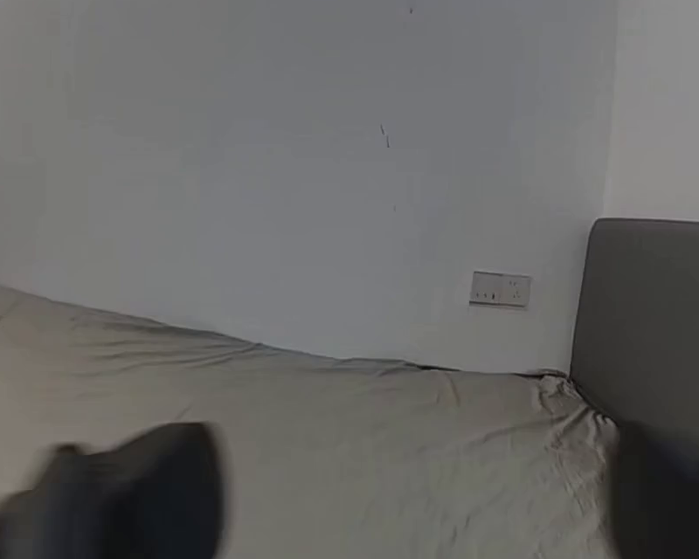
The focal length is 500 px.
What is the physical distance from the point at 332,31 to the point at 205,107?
17.01 inches

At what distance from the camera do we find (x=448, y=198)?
4.449ft

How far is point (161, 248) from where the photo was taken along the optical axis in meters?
1.423

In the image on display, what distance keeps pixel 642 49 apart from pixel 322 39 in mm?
919

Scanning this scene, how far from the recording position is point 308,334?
4.704ft

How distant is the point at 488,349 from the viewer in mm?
1412

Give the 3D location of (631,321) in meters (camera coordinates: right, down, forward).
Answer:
(0.647, 0.117, 1.027)

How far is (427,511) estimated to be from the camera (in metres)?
0.717

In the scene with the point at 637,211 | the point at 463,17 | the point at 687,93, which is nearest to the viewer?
the point at 687,93

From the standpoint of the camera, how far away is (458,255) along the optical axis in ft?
4.520

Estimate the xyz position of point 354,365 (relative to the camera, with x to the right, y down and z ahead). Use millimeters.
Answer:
(10, 238, 1365)

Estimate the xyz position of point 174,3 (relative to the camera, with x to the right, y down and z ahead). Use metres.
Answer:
(-0.570, -0.821, 1.315)

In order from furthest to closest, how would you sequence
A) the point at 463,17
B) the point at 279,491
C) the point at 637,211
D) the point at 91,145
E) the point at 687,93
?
the point at 91,145 > the point at 463,17 > the point at 637,211 > the point at 687,93 > the point at 279,491

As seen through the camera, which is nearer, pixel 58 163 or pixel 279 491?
pixel 279 491

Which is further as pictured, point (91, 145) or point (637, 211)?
point (91, 145)

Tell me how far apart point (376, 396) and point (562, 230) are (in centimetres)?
71.8

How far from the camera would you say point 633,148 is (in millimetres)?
1155

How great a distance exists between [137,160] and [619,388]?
57.26 inches

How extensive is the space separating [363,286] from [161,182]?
0.670 m

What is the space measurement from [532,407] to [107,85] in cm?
153.1

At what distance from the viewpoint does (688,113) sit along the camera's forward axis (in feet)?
2.930

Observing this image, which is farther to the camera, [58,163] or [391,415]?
[58,163]

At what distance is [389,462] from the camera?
2.843 feet
